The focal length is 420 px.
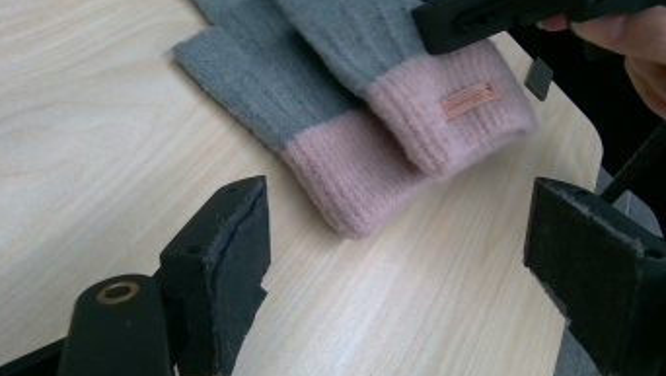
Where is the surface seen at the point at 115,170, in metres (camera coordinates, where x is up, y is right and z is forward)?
(0.007, -0.080, 0.162)

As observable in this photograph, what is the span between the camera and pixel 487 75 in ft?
0.65

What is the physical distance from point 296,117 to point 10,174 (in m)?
0.10

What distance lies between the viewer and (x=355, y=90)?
0.19 meters

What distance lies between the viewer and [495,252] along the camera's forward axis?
0.23 metres

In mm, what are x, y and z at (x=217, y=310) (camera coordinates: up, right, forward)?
(-20, -19, 71)

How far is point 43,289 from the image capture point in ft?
0.46

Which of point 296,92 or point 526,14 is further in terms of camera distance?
point 296,92

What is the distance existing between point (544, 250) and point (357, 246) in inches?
4.36

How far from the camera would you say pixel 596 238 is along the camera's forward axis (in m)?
0.07

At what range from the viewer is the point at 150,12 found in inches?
7.66

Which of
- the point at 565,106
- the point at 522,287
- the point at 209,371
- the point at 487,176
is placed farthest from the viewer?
the point at 565,106

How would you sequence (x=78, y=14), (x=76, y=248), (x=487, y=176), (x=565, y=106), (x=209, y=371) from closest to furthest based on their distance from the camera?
(x=209, y=371)
(x=76, y=248)
(x=78, y=14)
(x=487, y=176)
(x=565, y=106)

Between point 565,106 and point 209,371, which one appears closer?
point 209,371

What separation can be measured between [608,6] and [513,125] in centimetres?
6.8

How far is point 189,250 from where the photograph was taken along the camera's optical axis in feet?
0.23

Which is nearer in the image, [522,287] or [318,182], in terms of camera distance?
[318,182]

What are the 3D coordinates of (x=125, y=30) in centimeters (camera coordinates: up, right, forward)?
(6.8, -8.9, 18.5)

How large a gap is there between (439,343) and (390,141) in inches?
3.90

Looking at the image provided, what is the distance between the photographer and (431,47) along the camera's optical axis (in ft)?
0.61

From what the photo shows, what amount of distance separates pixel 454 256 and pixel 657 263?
6.29 inches

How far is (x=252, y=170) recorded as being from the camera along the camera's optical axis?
0.19 meters

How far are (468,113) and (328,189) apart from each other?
76 millimetres
